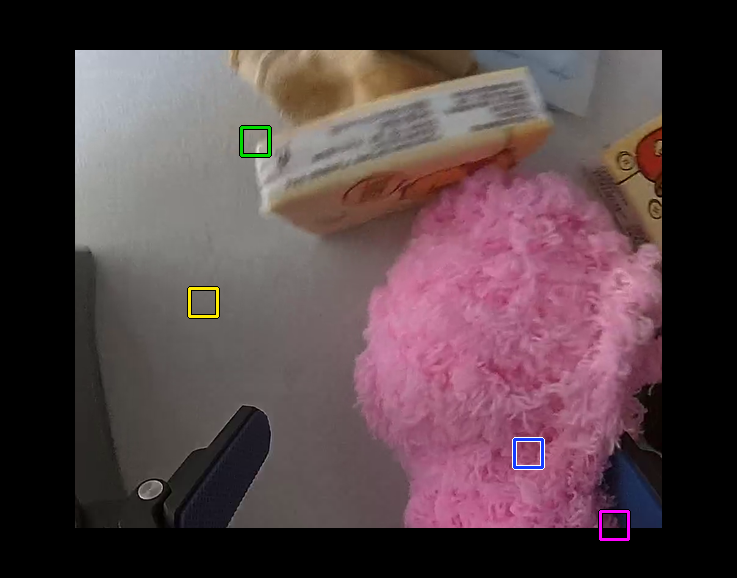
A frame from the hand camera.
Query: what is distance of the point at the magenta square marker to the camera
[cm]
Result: 6.5 cm.
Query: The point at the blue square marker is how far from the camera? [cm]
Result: 7.4 cm.
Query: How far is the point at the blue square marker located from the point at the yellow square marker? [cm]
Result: 12.2 cm.
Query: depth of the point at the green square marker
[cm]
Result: 13.4 cm.
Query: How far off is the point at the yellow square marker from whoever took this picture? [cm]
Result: 13.6 cm.
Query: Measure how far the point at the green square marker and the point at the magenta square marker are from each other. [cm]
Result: 17.1 cm.
